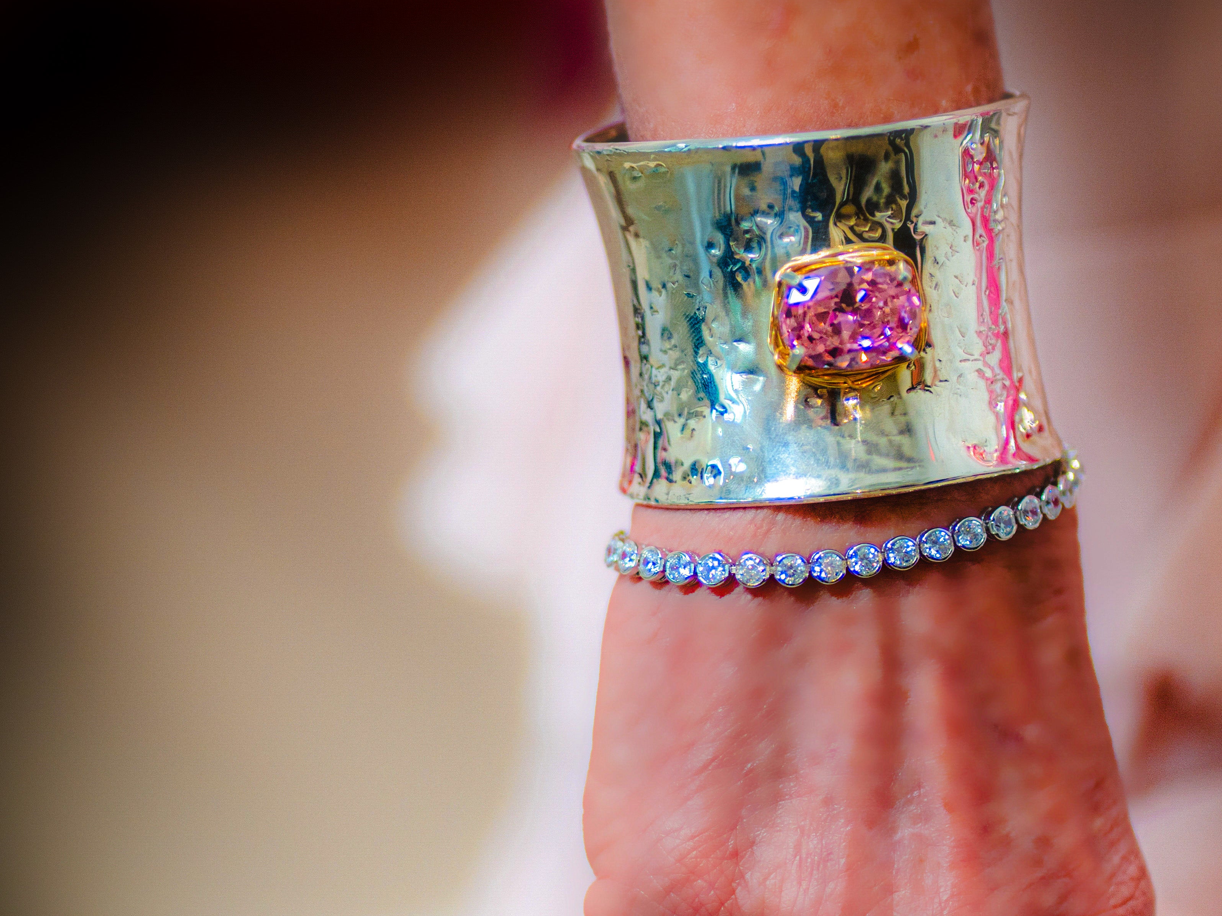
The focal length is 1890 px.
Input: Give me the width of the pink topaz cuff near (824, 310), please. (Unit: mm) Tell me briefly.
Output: I'd put it at 56 mm.
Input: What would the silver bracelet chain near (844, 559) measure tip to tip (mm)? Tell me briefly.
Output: Somewhere around 66 mm.
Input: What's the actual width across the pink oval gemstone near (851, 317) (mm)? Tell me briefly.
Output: Around 20 mm across.
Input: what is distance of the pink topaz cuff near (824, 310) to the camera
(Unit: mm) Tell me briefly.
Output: It's 257 mm away.
